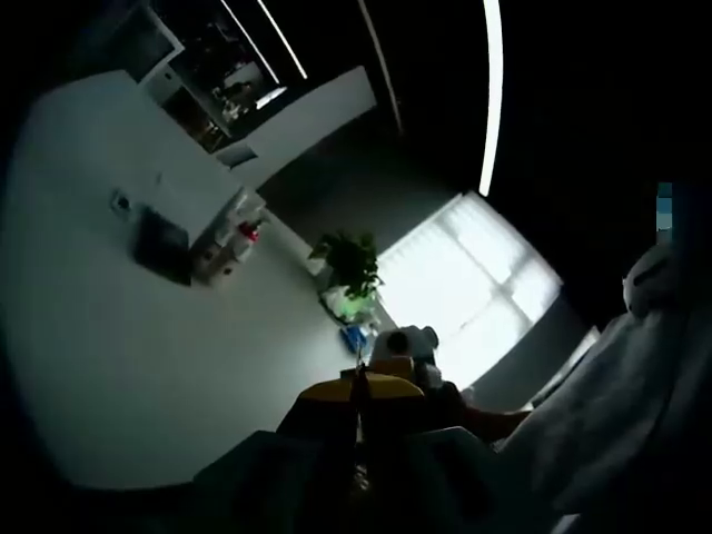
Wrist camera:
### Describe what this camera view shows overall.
It is a dim, tilted wide-angle view of a room with a large pale table or work surface. A leafy green plant and some small items sit near a bright window, and thin strips of light run across the dark ceiling. Dark gripper parts with yellow on them are at the bottom, and someone in light-coloured clothing is on the right.

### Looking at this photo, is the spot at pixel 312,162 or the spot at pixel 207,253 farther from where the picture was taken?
the spot at pixel 312,162

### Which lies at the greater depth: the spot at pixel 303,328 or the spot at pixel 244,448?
the spot at pixel 303,328

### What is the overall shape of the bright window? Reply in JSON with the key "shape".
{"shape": "rectangular"}

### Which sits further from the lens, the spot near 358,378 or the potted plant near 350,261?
the potted plant

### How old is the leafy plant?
Can't tell from the photo.

